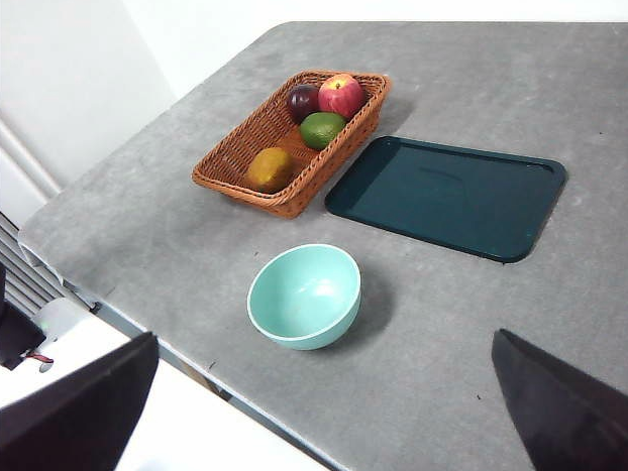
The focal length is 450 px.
**Question:** Need to know the nearer one: the green fruit @ (x=321, y=129) or the desk @ (x=479, y=328).
Options: the green fruit | the desk
**Answer:** the desk

**Question:** In this image, is the golden oval fruit @ (x=268, y=167) over 0.87 m away from the camera?
Options: No | Yes
**Answer:** No

**Question:** Can you tell how far the point at (x=461, y=153) is from the camera?
Options: 0.603 m | 0.364 m
**Answer:** 0.603 m

